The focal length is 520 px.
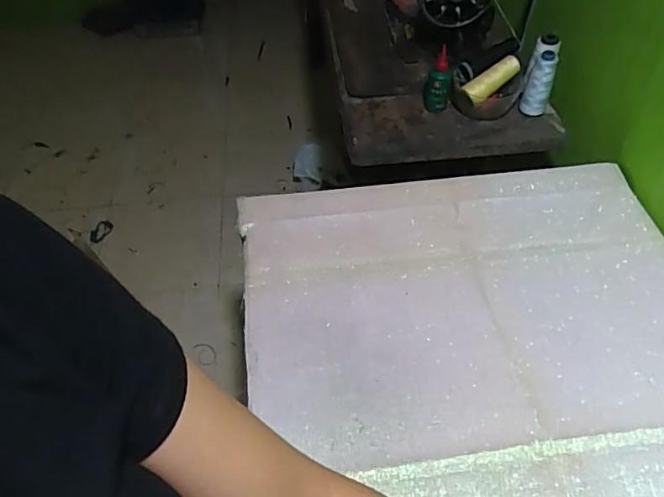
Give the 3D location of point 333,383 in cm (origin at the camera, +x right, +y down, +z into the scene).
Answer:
(0.2, 16.4, 63.3)

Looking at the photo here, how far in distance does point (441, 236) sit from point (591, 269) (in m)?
0.210

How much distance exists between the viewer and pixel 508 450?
57.2cm

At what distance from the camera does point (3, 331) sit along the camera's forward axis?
0.190m

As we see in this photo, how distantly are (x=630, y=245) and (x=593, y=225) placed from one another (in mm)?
57

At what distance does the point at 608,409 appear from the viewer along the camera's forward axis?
598mm

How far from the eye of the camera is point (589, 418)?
0.593m

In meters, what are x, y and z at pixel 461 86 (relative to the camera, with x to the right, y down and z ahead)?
(0.235, -0.294, 0.947)

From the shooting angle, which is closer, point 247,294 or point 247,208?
point 247,294

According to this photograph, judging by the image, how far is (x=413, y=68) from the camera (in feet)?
3.492

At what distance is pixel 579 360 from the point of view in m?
0.637

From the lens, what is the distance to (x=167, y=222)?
1.949 meters

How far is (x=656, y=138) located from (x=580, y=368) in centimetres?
37.8

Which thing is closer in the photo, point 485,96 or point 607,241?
point 607,241

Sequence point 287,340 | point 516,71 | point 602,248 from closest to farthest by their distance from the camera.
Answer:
point 287,340 → point 602,248 → point 516,71

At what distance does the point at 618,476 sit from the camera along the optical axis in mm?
550

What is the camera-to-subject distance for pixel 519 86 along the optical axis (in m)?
0.970

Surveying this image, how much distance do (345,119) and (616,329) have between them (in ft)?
1.885

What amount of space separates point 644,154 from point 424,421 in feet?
1.755

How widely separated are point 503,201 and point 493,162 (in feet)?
0.369

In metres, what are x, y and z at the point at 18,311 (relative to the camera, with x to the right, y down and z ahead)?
(-0.116, 0.023, 0.192)

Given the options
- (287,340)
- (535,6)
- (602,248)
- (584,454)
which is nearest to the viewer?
(584,454)

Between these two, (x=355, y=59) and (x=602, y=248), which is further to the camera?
(x=355, y=59)
